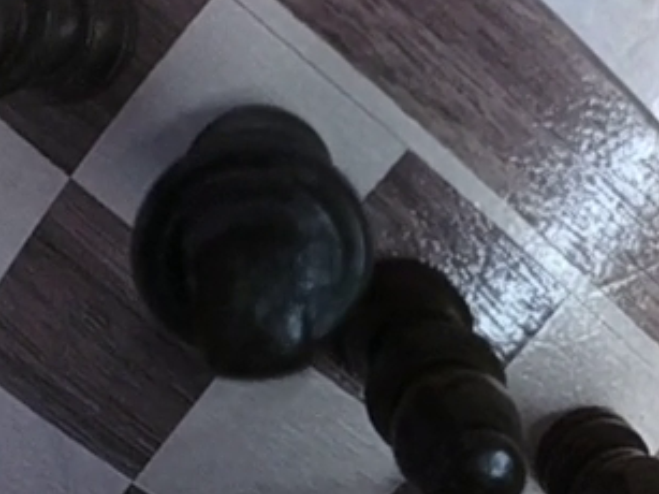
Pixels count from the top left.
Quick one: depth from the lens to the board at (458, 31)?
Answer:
Approximately 9.1 centimetres.
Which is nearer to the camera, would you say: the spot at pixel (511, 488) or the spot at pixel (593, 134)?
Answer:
The spot at pixel (511, 488).
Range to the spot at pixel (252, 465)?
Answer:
Approximately 10.2 centimetres.
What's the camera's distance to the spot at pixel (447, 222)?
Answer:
Approximately 9.7 centimetres.
